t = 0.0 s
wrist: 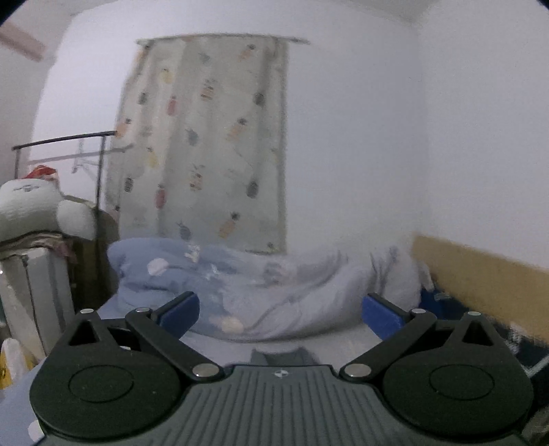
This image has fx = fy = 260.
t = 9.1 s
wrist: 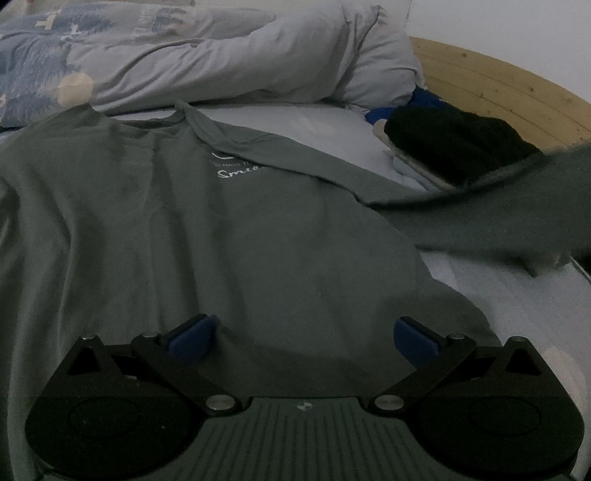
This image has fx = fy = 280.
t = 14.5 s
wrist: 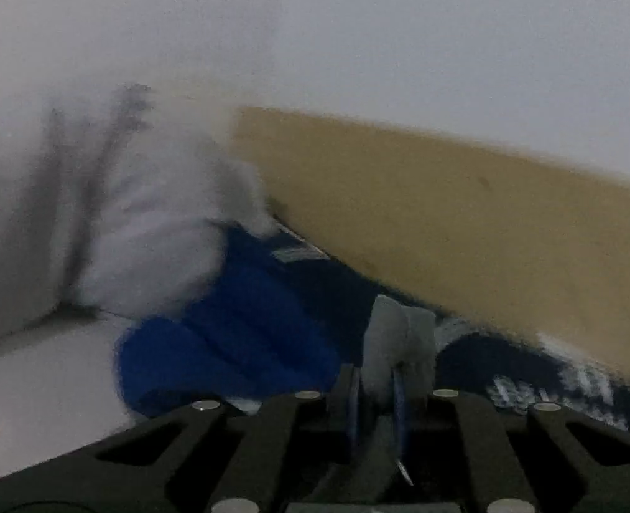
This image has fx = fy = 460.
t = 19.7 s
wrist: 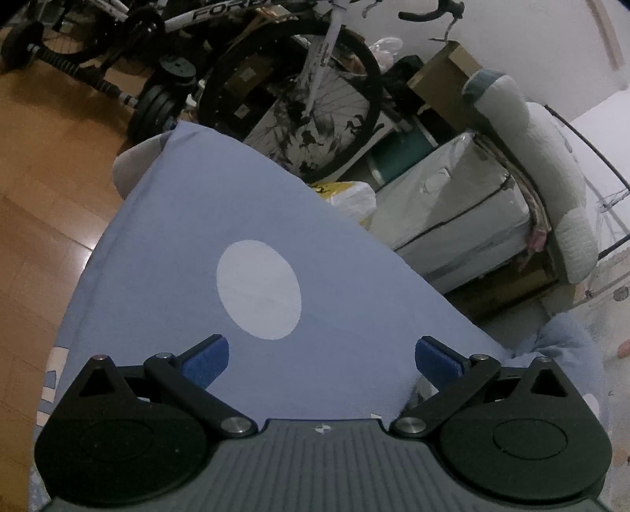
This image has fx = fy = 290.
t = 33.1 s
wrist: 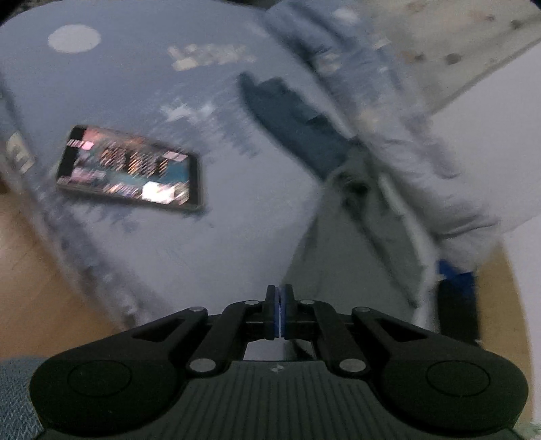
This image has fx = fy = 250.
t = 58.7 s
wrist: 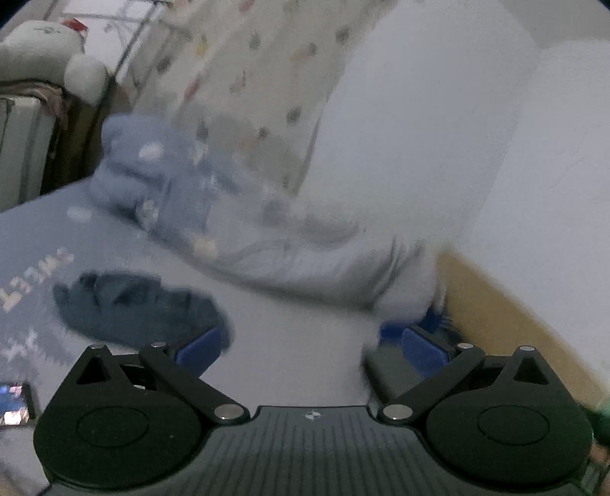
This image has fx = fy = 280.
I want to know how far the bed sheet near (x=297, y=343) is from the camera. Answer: 76.9 centimetres
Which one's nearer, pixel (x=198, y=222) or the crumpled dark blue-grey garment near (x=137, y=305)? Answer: the crumpled dark blue-grey garment near (x=137, y=305)
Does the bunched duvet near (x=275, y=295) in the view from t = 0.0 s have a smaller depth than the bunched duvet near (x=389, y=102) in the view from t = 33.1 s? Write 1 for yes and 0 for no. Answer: 0
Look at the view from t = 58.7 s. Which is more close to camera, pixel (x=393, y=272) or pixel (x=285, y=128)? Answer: pixel (x=393, y=272)
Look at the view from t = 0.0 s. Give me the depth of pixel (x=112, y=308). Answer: 97.7 centimetres
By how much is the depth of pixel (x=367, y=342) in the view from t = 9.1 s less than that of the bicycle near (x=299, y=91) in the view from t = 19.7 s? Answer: 67.5 centimetres
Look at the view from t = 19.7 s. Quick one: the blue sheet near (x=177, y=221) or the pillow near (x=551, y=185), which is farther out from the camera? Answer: the pillow
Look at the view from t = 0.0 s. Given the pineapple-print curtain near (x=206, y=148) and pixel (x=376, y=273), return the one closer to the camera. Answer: pixel (x=376, y=273)
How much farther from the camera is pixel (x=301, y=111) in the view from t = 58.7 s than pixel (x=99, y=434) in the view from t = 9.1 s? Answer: 121.9 centimetres
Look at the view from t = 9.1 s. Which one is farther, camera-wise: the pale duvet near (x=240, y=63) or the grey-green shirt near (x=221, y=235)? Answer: the pale duvet
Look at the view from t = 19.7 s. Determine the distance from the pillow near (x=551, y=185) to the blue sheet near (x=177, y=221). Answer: 99.4 centimetres
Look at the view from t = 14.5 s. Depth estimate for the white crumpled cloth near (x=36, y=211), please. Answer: 53.9 centimetres
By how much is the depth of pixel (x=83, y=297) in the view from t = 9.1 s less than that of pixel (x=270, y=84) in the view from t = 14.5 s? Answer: 109.0 centimetres
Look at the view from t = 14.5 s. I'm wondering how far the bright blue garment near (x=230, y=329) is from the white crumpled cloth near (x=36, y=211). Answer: 31.4 centimetres
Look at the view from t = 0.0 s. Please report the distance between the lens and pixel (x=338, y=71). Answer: 141.4 centimetres
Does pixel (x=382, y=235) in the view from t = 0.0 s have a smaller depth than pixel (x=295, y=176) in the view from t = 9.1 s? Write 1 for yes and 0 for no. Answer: 0
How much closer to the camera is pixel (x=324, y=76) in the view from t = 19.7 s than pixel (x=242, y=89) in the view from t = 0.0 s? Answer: 56.8 centimetres
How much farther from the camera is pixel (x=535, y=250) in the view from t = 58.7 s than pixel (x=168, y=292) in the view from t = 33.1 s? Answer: 87.1 centimetres
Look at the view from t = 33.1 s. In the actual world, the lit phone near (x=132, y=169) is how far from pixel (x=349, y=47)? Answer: 75.4 centimetres
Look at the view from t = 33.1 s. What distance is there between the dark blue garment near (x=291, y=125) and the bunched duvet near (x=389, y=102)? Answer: 54.3 centimetres
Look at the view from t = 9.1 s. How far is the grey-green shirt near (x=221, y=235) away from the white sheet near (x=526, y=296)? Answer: 31.0 centimetres
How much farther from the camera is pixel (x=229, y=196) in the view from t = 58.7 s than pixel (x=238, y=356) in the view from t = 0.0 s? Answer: 15.6 centimetres
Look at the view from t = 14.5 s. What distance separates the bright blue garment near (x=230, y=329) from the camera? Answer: 63.3 centimetres
